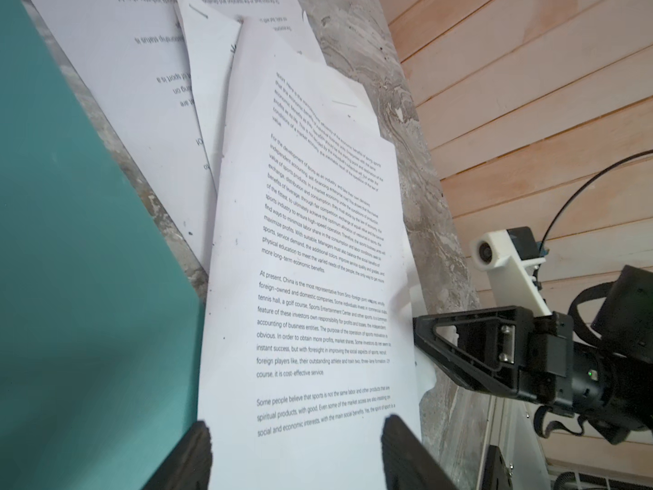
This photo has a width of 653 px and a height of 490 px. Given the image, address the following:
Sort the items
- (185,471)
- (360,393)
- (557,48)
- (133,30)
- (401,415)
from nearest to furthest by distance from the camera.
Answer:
1. (185,471)
2. (133,30)
3. (360,393)
4. (401,415)
5. (557,48)

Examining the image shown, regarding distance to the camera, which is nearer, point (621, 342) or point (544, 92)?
point (621, 342)

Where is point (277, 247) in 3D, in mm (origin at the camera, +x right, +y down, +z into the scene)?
(-32, 2, 189)

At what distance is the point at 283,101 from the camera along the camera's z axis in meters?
0.23

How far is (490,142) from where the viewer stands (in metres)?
0.49

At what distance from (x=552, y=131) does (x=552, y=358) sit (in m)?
0.34

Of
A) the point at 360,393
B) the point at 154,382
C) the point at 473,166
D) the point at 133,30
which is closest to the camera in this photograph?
the point at 154,382

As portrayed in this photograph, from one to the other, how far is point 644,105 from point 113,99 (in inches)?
21.94

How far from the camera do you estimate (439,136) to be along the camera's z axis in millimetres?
522

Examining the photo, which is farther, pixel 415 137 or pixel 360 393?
pixel 415 137

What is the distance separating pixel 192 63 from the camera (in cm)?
16.9

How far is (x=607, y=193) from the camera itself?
1.498 feet

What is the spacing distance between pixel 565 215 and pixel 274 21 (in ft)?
1.55

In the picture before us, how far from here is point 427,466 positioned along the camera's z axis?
0.07 m

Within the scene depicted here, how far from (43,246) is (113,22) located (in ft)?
0.35

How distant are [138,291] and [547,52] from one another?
1.764 ft

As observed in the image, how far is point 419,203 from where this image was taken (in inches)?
15.51

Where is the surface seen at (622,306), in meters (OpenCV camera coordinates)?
(0.238, 0.047, 0.273)

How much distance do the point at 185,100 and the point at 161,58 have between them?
22 millimetres

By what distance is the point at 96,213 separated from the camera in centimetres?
11.5

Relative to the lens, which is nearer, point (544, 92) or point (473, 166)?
point (544, 92)

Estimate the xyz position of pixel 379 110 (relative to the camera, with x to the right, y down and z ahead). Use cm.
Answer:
(5.7, -14.1, 36.0)

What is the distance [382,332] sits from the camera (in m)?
0.26
